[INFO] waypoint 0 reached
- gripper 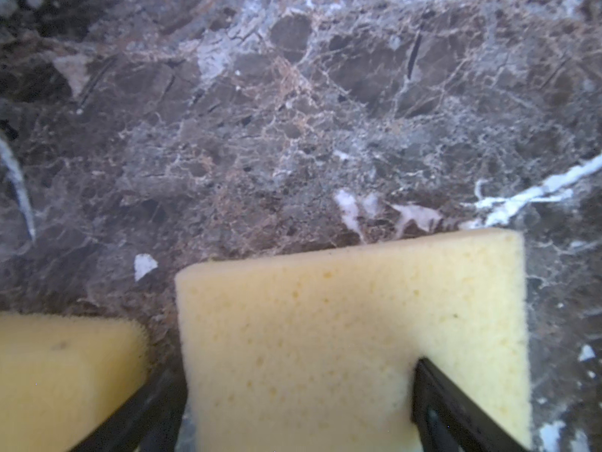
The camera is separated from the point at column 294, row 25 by 4 inches.
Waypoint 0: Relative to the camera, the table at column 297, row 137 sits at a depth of 4 inches.
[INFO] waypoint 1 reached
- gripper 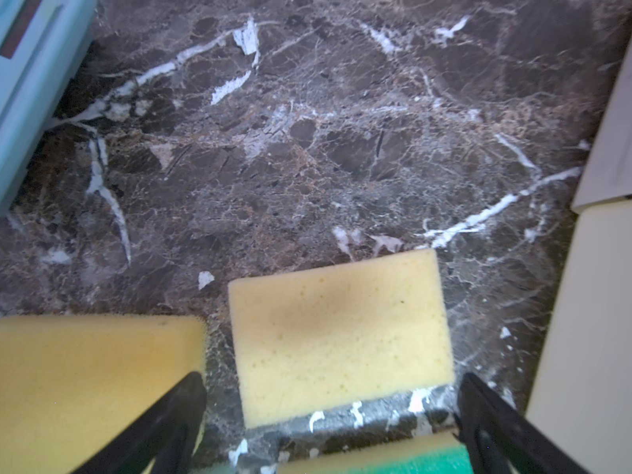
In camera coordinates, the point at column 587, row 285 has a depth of 6 inches.
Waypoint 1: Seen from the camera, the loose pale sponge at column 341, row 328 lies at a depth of 6 inches.
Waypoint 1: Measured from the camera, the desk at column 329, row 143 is 7 inches away.
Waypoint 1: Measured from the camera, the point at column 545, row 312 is 6 inches away.
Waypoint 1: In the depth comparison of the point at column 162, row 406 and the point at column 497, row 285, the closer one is the point at column 162, row 406.
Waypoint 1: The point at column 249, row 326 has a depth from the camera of 5 inches.
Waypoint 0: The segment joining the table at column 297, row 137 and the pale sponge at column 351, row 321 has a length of 3 inches.
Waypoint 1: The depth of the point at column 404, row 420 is 6 inches.
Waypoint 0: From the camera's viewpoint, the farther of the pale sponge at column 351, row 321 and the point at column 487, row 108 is the point at column 487, row 108.
